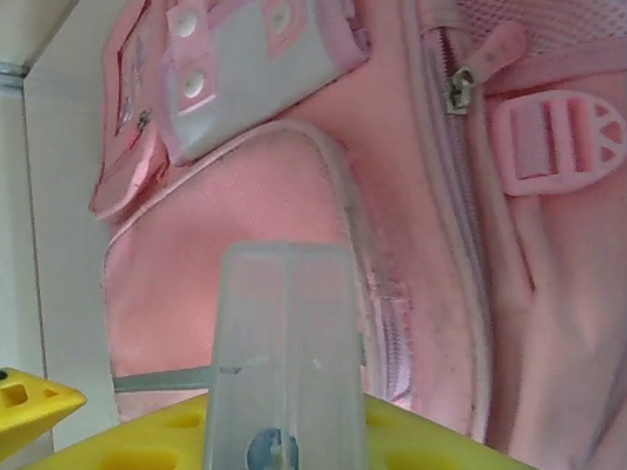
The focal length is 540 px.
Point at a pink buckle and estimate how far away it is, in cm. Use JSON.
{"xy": [558, 138], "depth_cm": 17.0}
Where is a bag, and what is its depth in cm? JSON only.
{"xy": [402, 79], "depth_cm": 18.6}
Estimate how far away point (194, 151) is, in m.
0.261
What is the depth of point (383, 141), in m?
0.193
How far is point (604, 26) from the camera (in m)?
0.165
